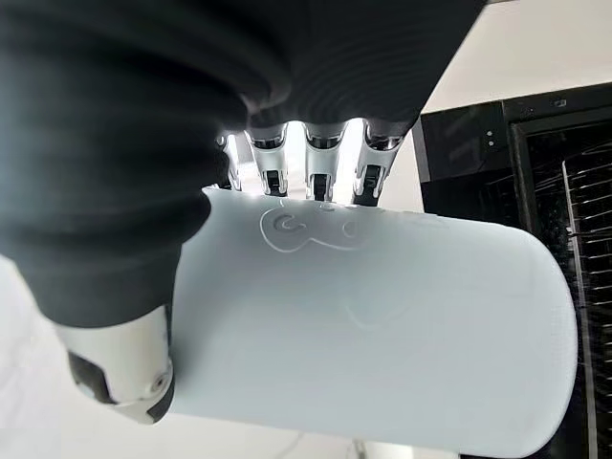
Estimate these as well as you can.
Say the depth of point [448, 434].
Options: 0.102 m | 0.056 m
0.102 m
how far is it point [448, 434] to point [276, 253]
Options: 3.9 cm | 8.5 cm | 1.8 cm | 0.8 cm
8.5 cm
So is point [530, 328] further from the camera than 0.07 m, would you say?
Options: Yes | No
Yes
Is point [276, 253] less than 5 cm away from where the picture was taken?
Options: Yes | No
No
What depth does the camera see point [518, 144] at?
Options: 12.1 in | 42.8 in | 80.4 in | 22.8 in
12.1 in
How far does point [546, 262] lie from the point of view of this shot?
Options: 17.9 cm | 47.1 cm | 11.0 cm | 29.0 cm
11.0 cm
